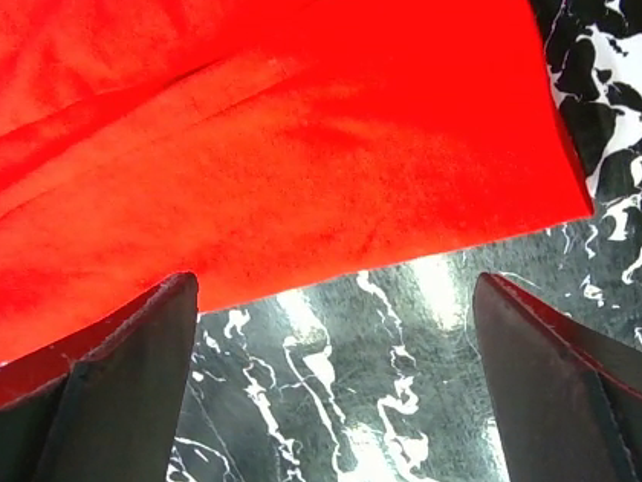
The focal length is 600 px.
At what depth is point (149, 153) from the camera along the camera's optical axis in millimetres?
274

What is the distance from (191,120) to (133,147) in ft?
0.123

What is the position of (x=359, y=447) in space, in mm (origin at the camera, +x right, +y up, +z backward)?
(20, -107, -316)

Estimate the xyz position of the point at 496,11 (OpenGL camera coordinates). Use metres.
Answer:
(0.054, 0.071, -0.180)

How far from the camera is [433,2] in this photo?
7.36 inches

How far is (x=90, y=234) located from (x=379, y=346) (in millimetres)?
157

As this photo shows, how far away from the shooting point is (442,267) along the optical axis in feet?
0.806

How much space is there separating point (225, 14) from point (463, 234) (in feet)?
0.399

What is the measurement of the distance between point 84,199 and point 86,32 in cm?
8.8

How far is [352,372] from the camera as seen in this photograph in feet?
0.961

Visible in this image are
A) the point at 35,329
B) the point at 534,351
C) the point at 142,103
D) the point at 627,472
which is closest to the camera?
the point at 627,472

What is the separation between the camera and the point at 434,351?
0.268m

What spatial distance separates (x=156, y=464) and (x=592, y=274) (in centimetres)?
17.1

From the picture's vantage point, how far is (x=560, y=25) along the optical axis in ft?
0.609

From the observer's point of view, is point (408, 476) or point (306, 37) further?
point (408, 476)

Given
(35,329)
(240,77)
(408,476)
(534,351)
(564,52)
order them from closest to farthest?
(534,351) → (564,52) → (240,77) → (408,476) → (35,329)

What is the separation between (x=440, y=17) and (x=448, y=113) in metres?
0.034

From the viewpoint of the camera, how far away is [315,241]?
0.258m

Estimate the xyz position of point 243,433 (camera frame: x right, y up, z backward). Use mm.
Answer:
(-44, -109, -348)

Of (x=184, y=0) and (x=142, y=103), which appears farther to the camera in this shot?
(x=142, y=103)

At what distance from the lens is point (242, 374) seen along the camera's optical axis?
32.4 cm

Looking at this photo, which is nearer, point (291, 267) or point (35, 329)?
point (291, 267)

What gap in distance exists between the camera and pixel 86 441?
88mm
